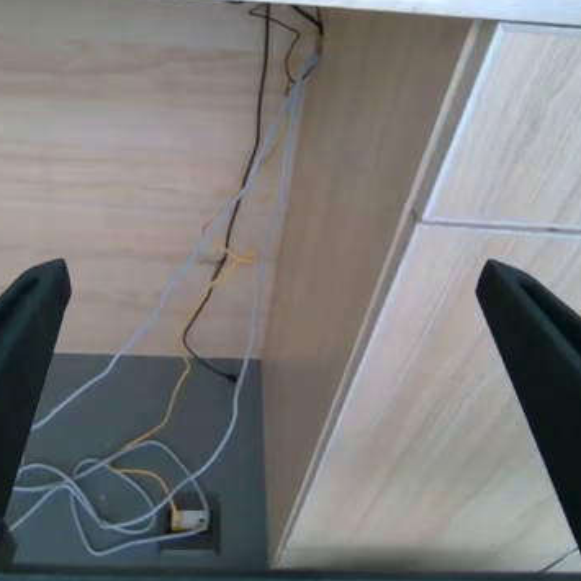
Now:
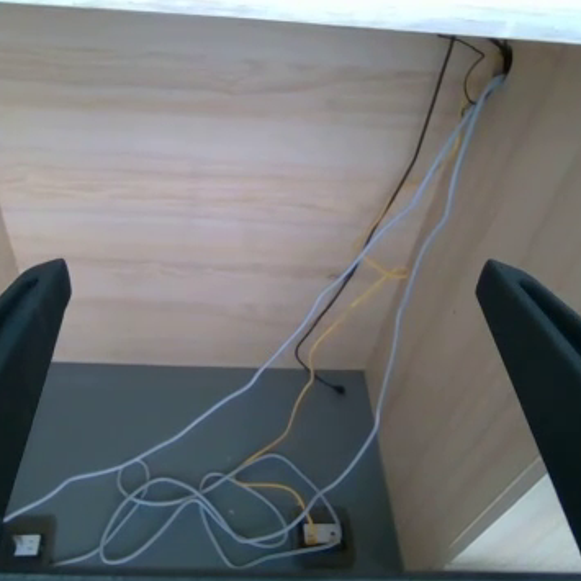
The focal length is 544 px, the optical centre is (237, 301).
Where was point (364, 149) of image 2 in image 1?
[206, 131]
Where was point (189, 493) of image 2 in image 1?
[59, 479]
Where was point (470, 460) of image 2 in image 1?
[296, 444]
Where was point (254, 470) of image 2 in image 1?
[130, 456]
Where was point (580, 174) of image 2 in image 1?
[346, 148]
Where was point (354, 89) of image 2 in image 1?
[182, 69]
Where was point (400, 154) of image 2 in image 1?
[244, 136]
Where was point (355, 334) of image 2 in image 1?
[243, 322]
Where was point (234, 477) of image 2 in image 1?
[110, 463]
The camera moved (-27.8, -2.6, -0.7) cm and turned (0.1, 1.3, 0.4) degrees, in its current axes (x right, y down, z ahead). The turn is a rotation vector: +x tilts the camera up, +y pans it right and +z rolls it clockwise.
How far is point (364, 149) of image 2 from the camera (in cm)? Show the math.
Same point in image 1: (206, 131)
Lens distortion: small
Without the rotation = (206, 131) rotated by (-0.1, -1.3, -0.4) degrees = (192, 132)
Shift in x = 192 - 364 = -172 px
Pixels from centre = 192 - 237 = -45 px
Depth = (focal length · move right - pixels from centre · move ahead) / shift = (544 · (-27.8) - (-45) · (-0.7)) / (-172) = (-15123.2 - 31.5) / (-172) = -15154.7 / (-172) = 88.1 cm
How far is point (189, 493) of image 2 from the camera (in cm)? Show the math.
Same point in image 1: (59, 479)
Lens distortion: small
Without the rotation = (59, 479) rotated by (-0.1, -1.3, -0.4) degrees = (46, 483)
Shift in x = 46 - 189 = -143 px
Pixels from centre = 46 - 237 = -191 px
Depth = (focal length · move right - pixels from centre · move ahead) / shift = (544 · (-27.8) - (-191) · (-0.7)) / (-143) = (-15123.2 - 133.7) / (-143) = -15256.9 / (-143) = 106.7 cm
